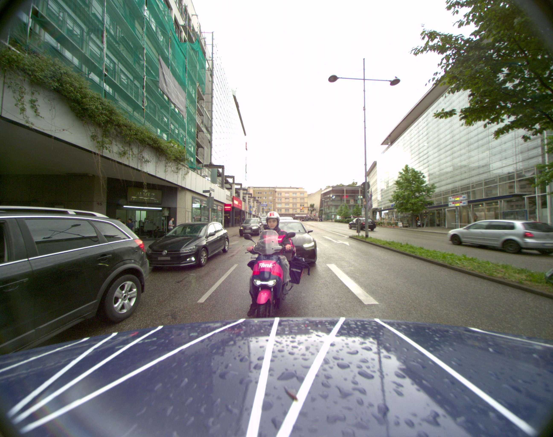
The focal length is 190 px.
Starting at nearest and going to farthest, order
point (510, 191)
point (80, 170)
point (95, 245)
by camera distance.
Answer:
point (95, 245)
point (80, 170)
point (510, 191)

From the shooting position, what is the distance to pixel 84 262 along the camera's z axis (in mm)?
2599

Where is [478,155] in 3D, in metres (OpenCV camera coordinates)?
(26.27, -8.48, 25.39)

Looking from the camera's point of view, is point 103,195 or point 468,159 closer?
point 103,195

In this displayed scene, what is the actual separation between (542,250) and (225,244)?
40.5 ft

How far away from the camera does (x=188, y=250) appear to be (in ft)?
19.3

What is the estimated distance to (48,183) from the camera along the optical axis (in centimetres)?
1114

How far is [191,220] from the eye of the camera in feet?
52.0

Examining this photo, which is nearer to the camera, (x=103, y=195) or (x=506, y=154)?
(x=103, y=195)

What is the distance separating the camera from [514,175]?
22.0 meters

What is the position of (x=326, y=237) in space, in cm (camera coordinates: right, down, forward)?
(374, 131, 1494)

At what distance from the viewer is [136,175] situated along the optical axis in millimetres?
10959

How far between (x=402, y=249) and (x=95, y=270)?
32.4ft

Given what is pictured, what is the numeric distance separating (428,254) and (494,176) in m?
26.6

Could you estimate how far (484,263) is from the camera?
21.9 feet

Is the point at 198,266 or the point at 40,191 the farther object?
the point at 40,191

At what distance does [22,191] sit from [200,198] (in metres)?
9.94

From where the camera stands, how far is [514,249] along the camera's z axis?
319 inches

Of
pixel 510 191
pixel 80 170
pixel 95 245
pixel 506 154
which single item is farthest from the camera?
pixel 510 191

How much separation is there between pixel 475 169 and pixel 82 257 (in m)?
39.0

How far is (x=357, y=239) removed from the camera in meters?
12.6

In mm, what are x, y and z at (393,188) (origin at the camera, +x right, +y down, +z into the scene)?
(30563, -8548, 51078)

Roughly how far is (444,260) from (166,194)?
1578cm
